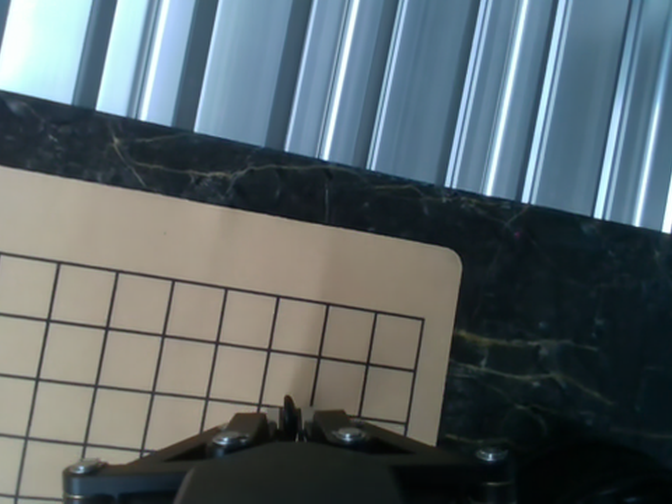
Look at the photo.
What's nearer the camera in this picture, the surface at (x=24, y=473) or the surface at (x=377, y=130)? surface at (x=24, y=473)
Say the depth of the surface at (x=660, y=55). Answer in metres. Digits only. 0.324
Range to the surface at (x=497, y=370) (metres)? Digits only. 0.302
